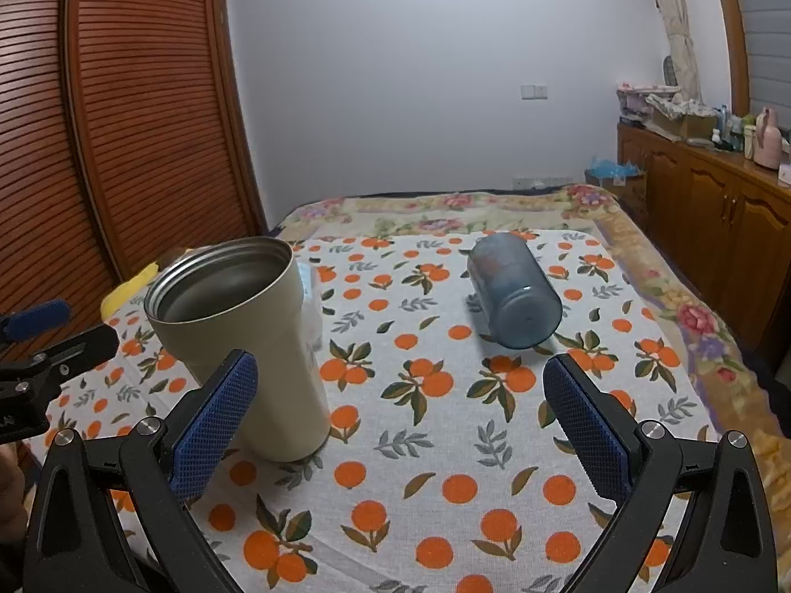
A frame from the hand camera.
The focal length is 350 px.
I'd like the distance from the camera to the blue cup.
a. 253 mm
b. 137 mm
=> a
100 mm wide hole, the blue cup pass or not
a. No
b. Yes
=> b
